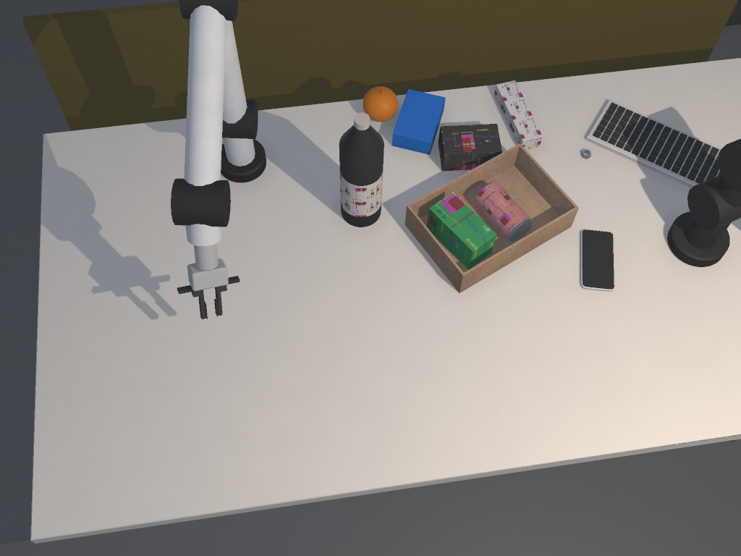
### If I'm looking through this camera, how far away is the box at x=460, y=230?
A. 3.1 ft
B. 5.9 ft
B.

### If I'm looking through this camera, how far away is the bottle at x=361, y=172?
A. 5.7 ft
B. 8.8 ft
A.

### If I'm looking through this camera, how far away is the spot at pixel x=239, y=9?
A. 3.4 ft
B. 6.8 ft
B.

